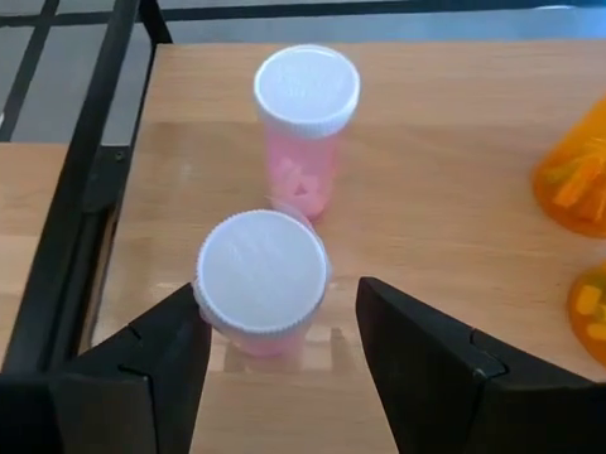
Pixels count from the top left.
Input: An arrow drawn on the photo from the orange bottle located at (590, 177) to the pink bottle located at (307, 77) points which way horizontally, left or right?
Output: left
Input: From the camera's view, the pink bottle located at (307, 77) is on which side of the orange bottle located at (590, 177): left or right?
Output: left
